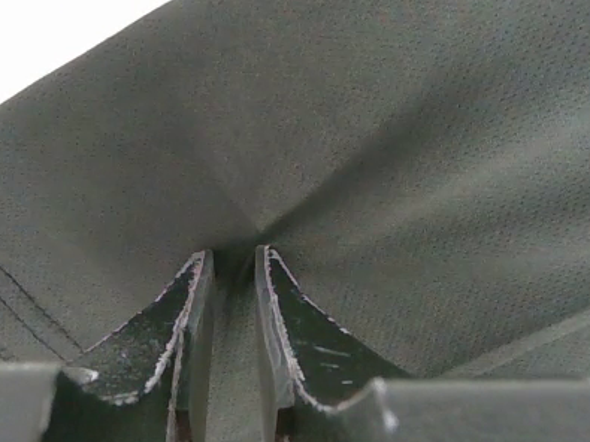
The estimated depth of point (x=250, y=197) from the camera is 0.141 m.
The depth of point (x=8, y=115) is 0.132 m.
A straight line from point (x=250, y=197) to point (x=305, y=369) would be 0.069 m long.
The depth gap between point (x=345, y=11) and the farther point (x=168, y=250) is 0.023 m.
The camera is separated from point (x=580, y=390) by 0.036 m.
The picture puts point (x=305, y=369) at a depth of 0.079 m.
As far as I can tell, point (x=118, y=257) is 0.149 m from the camera.
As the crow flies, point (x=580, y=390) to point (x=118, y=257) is 0.130 m.
